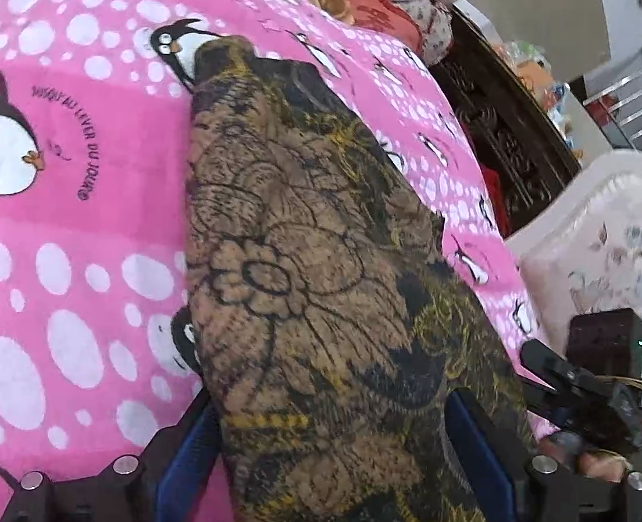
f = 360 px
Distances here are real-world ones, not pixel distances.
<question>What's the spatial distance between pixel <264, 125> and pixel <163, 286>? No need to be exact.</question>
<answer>They're about 7 cm apart.</answer>
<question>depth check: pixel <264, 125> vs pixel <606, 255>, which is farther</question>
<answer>Pixel <606, 255>, it's more distant.</answer>
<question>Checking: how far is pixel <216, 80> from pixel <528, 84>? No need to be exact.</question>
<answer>Looks like 143 cm.</answer>
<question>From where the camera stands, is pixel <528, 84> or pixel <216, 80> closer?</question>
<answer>Pretty sure it's pixel <216, 80>.</answer>
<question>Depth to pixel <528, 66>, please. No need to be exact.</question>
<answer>Looks like 121 cm.</answer>
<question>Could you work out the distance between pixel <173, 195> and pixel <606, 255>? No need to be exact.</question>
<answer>They're about 73 cm apart.</answer>
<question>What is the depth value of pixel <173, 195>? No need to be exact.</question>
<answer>12 cm from the camera.</answer>
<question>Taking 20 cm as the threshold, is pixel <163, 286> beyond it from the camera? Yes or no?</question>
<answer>No.</answer>
